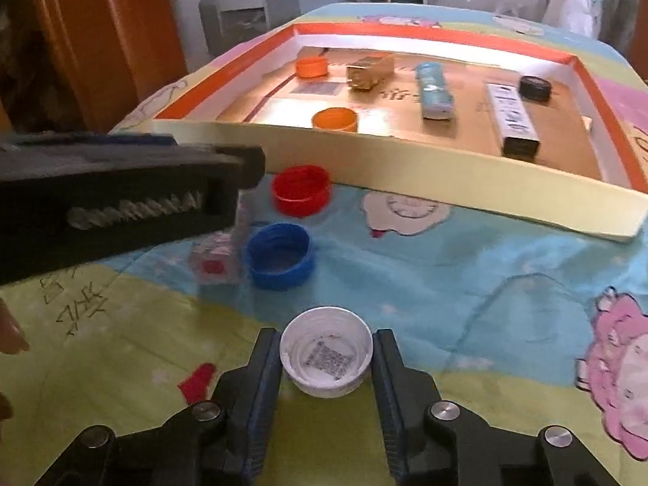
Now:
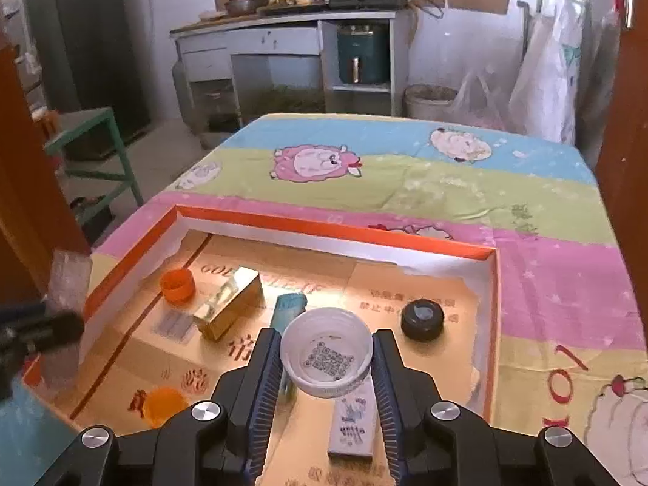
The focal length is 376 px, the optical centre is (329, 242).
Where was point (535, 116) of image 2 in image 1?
hidden
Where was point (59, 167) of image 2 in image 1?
hidden
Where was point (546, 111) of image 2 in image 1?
hidden
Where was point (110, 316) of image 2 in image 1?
[239, 91]
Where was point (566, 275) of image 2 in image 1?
[625, 97]
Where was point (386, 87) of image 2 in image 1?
hidden
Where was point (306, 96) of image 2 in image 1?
hidden
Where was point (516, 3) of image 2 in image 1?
out of view
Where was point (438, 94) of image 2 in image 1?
hidden
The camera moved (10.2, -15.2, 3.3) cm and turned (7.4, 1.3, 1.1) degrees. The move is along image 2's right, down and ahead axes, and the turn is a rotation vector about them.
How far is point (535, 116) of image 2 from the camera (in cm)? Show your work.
Same point in image 1: hidden, so can't triangulate
Depth ≈ 115.3 cm
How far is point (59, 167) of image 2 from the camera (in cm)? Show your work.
Same point in image 1: hidden, so can't triangulate
Depth ≈ 169.4 cm
